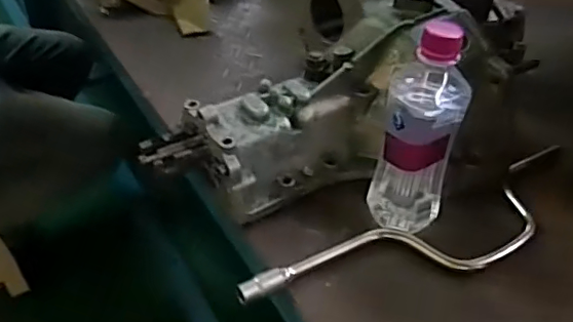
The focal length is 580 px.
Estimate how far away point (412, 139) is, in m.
0.483
